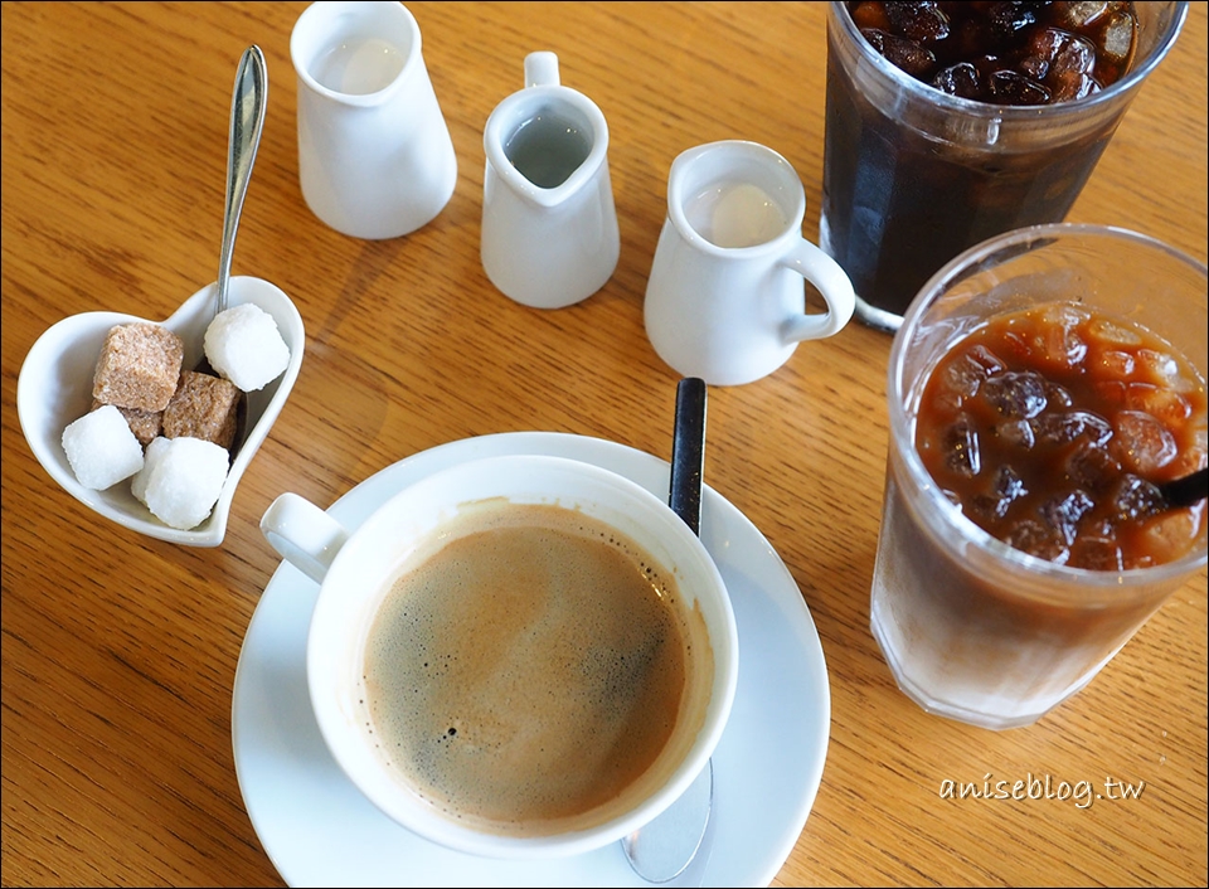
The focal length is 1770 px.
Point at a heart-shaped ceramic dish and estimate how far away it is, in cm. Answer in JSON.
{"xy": [72, 398], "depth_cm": 47.0}
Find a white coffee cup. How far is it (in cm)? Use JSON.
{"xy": [408, 543], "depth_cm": 44.2}
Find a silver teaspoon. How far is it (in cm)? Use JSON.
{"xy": [697, 800], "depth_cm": 42.7}
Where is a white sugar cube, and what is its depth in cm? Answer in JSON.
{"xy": [183, 480], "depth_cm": 45.0}
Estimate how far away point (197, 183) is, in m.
0.521
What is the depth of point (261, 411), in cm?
47.9
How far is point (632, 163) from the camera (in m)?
0.520
